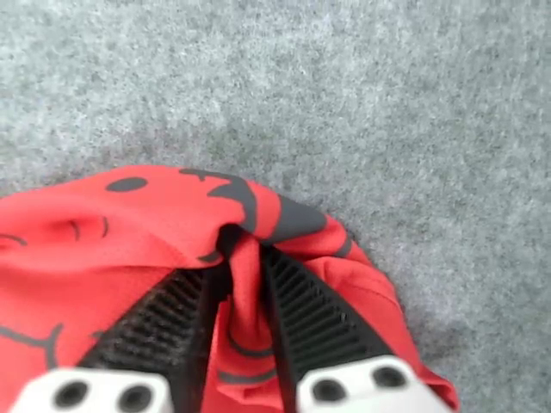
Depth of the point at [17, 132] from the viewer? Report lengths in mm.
Looks like 148 mm.

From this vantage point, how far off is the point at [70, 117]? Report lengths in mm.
Roughly 147 mm from the viewpoint.

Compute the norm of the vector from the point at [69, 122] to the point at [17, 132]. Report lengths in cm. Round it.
Around 2 cm, point to point.

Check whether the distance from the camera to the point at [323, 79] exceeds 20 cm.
No

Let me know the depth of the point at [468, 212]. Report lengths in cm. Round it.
Its depth is about 14 cm.

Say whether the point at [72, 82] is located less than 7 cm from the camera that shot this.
No

